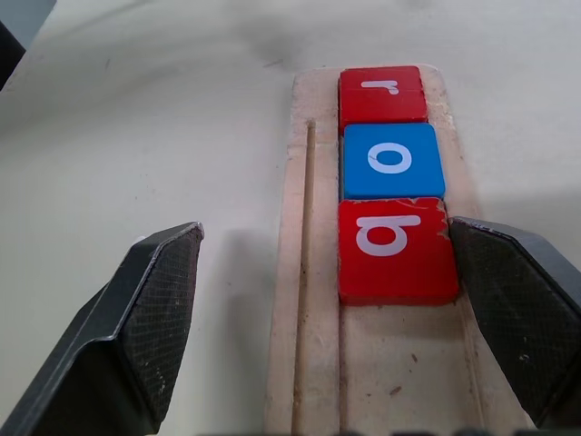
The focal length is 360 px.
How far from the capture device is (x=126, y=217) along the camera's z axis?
13.0cm

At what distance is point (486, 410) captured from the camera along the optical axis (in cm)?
8.4

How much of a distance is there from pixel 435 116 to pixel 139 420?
0.13 meters

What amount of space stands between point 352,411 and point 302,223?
54 millimetres

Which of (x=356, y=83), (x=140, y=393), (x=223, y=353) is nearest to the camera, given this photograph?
(x=140, y=393)

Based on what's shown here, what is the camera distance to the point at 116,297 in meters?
0.06

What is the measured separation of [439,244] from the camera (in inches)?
3.86

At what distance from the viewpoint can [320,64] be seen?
0.16 metres

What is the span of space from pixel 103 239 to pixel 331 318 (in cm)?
8.4

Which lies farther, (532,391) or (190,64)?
(190,64)

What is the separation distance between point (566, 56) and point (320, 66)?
10.2 centimetres

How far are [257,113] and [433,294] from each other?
0.326 feet

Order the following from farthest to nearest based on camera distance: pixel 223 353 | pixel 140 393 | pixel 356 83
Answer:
1. pixel 356 83
2. pixel 223 353
3. pixel 140 393

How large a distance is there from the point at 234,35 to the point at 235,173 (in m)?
0.09

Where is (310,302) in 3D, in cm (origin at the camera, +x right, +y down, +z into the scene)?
(0.7, 2.4, 10.0)

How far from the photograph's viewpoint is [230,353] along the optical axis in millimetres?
97

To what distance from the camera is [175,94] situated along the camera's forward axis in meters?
0.17

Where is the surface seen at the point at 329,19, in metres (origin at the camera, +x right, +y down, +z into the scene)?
(0.022, -0.102, 0.182)

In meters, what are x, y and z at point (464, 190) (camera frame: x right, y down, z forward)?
(0.058, -0.009, 0.115)

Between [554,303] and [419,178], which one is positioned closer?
[554,303]

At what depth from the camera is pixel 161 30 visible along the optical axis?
0.20m

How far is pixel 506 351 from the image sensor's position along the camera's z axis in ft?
0.24

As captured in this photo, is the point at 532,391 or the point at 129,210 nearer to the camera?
the point at 532,391
